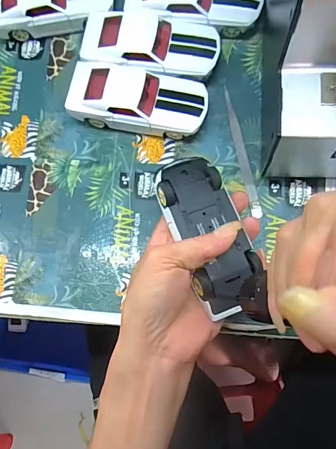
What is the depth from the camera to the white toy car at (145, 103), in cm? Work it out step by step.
Edge pixels: (68, 88), (207, 111)
True span parallel to the image plane ≈ 13.2 cm
Span in pixels = √((207 − 68)² + (111 − 88)²) = 141 px
Focal length ≈ 370 px
Distance from the camera = focal length × true span / span in pixels = 370 × 13.2 / 141 = 34.6 cm
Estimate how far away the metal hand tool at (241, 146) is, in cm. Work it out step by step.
Edge pixels: (224, 86), (257, 219)
True span parallel to the image plane ≈ 12.9 cm
Span in pixels = √((257 − 224)² + (219 − 86)²) = 137 px
Distance from the camera = focal length × true span / span in pixels = 370 × 12.9 / 137 = 34.8 cm
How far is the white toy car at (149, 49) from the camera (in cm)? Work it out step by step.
Edge pixels: (84, 30), (220, 53)
True span parallel to the image plane ≈ 13.2 cm
Span in pixels = √((220 − 84)² + (53 − 30)²) = 138 px
Distance from the camera = focal length × true span / span in pixels = 370 × 13.2 / 138 = 35.4 cm
